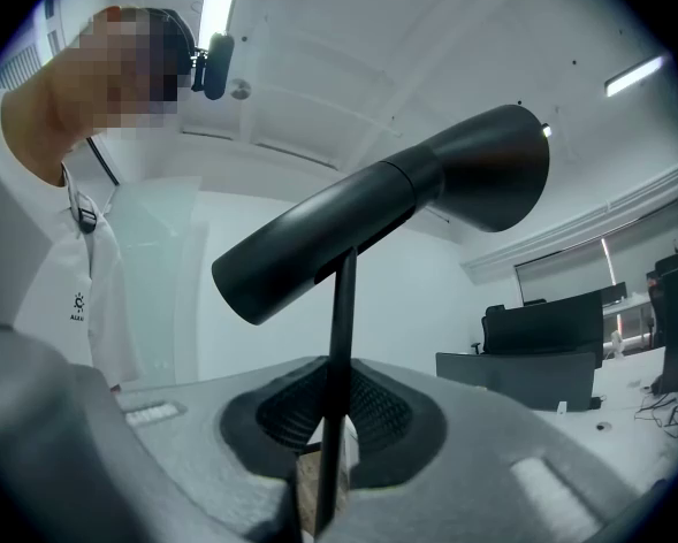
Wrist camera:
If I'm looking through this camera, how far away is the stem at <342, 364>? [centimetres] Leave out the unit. 10.0
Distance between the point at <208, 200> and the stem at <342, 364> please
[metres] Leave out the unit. 1.996
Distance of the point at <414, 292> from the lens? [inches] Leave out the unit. 87.6
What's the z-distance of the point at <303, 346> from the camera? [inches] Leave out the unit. 56.9
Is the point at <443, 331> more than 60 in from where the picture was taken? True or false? True.
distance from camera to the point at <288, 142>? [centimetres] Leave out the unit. 217.8
